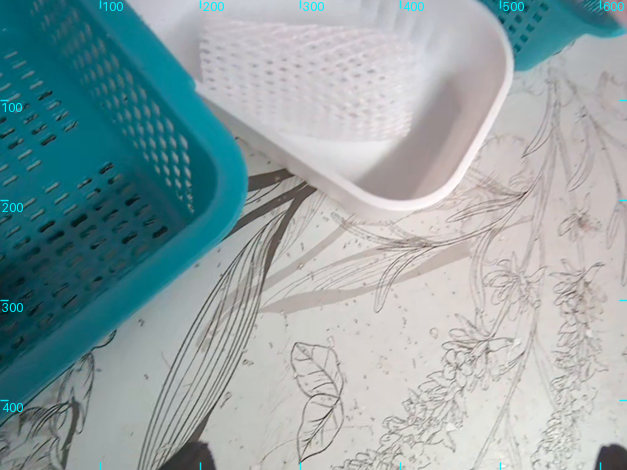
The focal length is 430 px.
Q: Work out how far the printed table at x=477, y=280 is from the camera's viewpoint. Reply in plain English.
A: The printed table at x=477, y=280 lies at roughly 29.5 cm from the camera.
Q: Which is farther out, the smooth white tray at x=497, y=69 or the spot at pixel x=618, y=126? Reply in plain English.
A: Between the smooth white tray at x=497, y=69 and the spot at pixel x=618, y=126, the one lying at greater depth is the spot at pixel x=618, y=126.
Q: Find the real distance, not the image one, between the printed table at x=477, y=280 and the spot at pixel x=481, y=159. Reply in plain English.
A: distance from the printed table at x=477, y=280 to the spot at pixel x=481, y=159 is roughly 9.2 cm
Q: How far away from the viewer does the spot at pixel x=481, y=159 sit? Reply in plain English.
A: The spot at pixel x=481, y=159 is at a depth of 31.9 cm.
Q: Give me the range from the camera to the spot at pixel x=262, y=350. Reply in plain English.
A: The camera sees the spot at pixel x=262, y=350 at a depth of 28.7 cm.
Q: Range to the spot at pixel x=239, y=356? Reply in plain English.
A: The spot at pixel x=239, y=356 sits 28.6 cm from the camera.
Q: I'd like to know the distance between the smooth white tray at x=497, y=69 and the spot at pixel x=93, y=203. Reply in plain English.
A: Measured point to point, the smooth white tray at x=497, y=69 and the spot at pixel x=93, y=203 are 27.5 cm apart.
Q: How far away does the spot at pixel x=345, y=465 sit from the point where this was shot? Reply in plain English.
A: From where the picture was taken, the spot at pixel x=345, y=465 is about 26.9 cm away.
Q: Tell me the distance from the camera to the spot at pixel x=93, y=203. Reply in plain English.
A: The estimated depth of the spot at pixel x=93, y=203 from the camera is 30.7 cm.
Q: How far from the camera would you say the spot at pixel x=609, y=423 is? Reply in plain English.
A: The spot at pixel x=609, y=423 has a depth from the camera of 26.9 cm.
